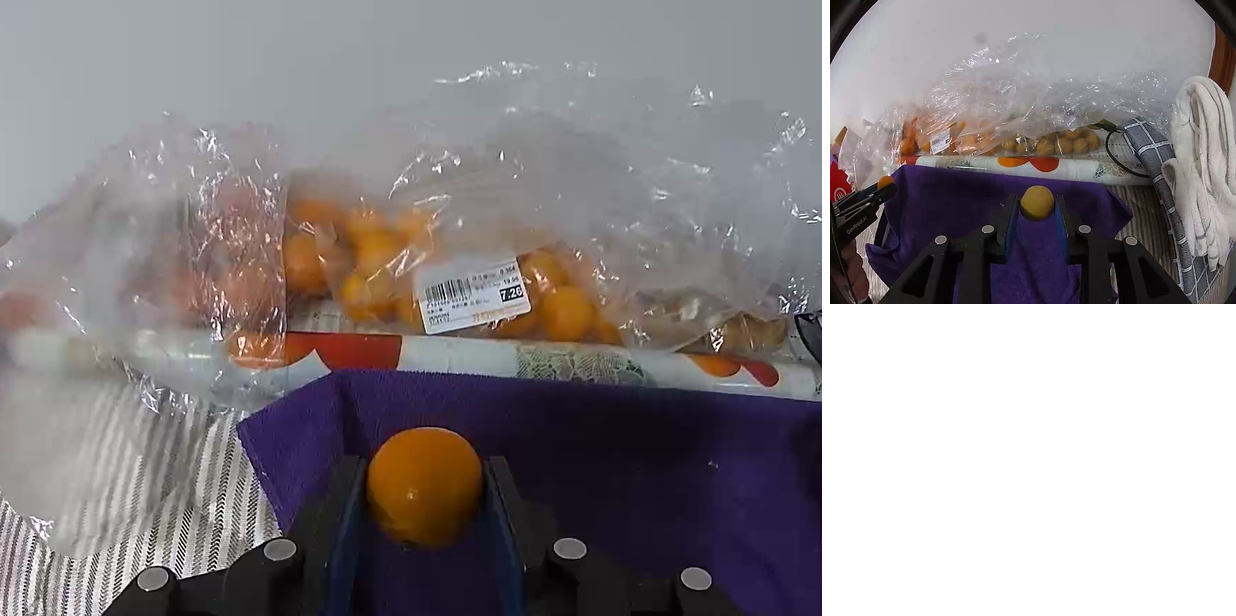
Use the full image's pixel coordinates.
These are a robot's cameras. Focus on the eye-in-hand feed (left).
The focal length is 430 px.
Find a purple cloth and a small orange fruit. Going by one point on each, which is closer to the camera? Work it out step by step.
Purple cloth: at (674, 468), depth ≈ 18.4 cm
Small orange fruit: at (423, 482), depth ≈ 10.1 cm
Compare the depths: 10.1 < 18.4
Closer: small orange fruit
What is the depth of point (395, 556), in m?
0.15
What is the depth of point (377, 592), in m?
0.14
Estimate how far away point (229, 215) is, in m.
0.18
